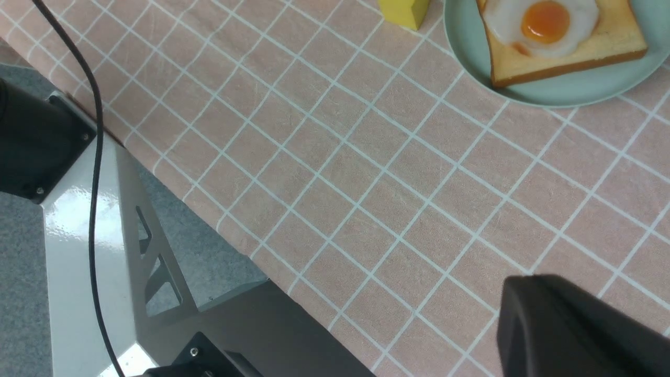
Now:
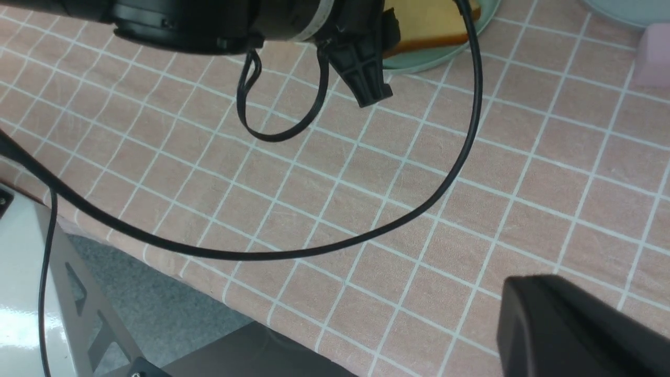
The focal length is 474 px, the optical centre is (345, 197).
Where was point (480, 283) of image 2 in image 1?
hidden
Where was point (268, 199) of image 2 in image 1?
[350, 202]
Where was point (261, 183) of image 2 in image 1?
[347, 183]
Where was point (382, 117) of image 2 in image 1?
[492, 143]
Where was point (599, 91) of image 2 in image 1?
out of view
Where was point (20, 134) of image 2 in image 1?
[108, 66]
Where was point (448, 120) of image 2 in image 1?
[566, 165]
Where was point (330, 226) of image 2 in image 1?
[410, 249]
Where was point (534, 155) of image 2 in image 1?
[653, 231]
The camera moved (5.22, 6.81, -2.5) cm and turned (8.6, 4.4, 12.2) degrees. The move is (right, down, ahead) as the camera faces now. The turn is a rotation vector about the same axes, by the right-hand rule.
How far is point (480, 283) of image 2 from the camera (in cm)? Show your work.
Match in image 1: hidden, so can't triangulate
Depth ≈ 37.0 cm
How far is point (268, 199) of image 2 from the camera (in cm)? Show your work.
Match in image 1: (350, 202)
Lens distortion: small
Without the rotation = (350, 202) rotated by (-8.6, -4.4, -12.2) degrees = (322, 276)
Parallax in y = 276 - 199 = 77 px
Pixels from centre = 276 - 197 = 79 px
Depth = (focal length · move down - pixels from centre · move ahead) / parallax = (474 · 6.81 - 79 · (-2.5)) / 77 = (3227.94 - (-197.5)) / 77 = 3425.44 / 77 = 44.5 cm
